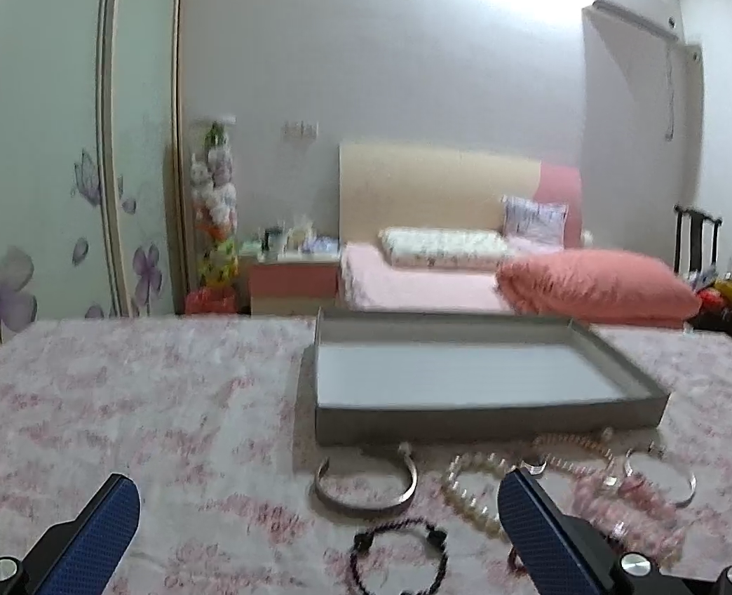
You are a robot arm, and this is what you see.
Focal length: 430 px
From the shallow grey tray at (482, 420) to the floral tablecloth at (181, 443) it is 0.224 m.
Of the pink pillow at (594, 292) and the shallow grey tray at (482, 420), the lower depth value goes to the shallow grey tray.
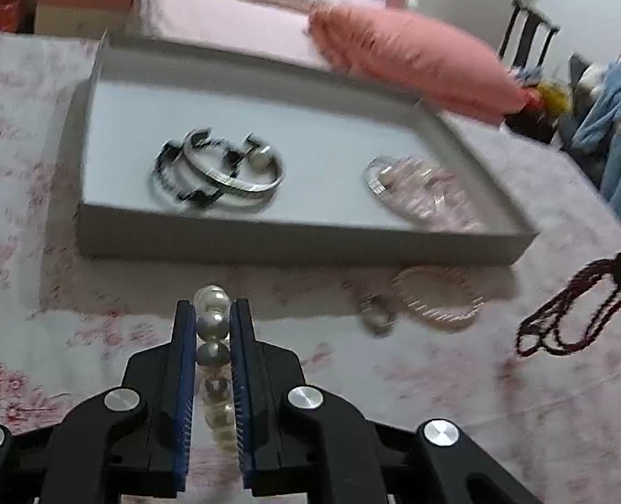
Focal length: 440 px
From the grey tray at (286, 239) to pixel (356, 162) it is 0.151 m.
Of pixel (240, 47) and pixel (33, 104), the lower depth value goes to pixel (33, 104).
